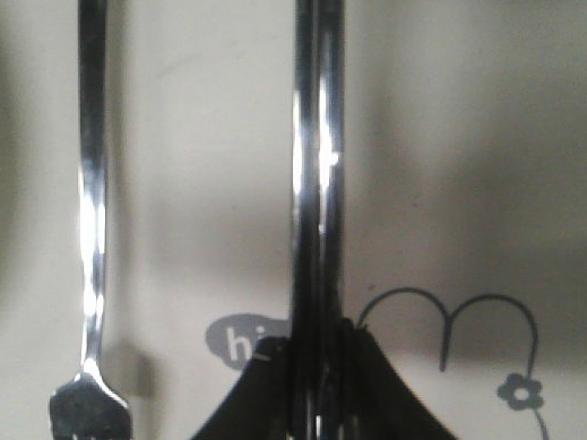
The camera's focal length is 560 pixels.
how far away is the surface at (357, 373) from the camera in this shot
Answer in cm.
9
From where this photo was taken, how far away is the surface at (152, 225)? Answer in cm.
15
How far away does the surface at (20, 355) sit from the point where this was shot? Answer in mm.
168
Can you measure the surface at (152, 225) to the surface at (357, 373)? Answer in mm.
80
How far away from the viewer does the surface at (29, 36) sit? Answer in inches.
6
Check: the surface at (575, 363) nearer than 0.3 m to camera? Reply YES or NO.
YES
